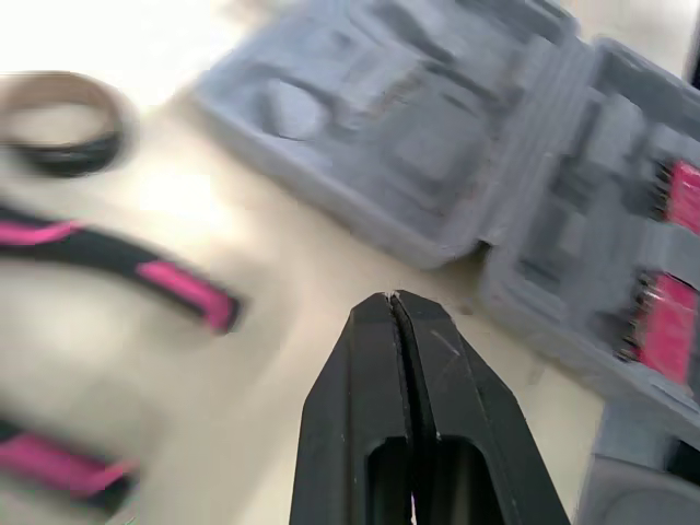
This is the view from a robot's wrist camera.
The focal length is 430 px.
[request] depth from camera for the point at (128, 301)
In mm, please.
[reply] 131 millimeters
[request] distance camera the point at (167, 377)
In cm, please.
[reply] 12.4 centimeters
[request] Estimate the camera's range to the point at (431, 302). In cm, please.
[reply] 8.5 centimeters
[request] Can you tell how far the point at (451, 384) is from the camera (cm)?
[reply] 6.5 centimeters
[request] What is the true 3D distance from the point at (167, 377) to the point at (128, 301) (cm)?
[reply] 2.7 centimeters
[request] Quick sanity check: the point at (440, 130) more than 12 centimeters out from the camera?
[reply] yes
